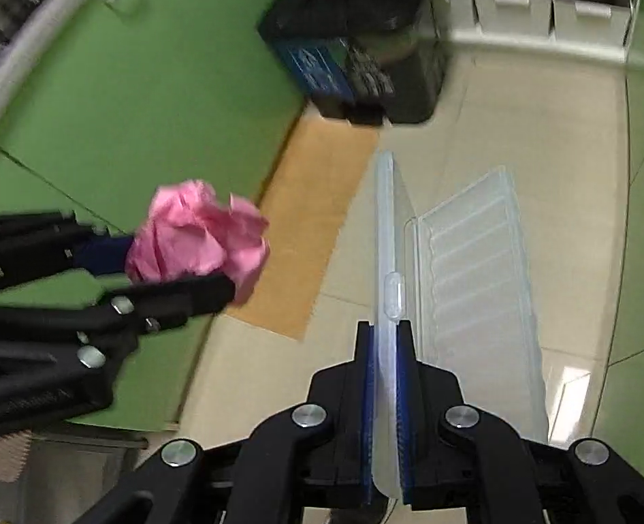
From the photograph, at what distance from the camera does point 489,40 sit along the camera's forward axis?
38.56 inches

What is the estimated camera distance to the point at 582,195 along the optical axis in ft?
2.70

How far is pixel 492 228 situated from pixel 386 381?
0.08 m

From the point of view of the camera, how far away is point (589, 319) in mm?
734

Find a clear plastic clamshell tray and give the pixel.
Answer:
(474, 280)

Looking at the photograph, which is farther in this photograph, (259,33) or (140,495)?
(259,33)

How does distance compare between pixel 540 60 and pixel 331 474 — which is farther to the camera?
pixel 540 60

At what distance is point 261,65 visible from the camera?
1.01 metres

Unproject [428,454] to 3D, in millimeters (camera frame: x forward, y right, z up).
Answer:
(74, 20, -38)

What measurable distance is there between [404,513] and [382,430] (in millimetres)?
818

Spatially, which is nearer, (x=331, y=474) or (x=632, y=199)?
(x=331, y=474)

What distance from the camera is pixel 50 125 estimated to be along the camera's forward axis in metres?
0.57

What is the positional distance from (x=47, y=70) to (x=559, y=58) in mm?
1202

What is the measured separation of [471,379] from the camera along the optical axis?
5.54 inches

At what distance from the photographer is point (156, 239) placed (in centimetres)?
16.6

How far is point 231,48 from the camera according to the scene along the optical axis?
897 mm

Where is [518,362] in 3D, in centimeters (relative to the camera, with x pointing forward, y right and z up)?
(13.0, 6.6, -3.6)

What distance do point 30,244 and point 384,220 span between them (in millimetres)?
149
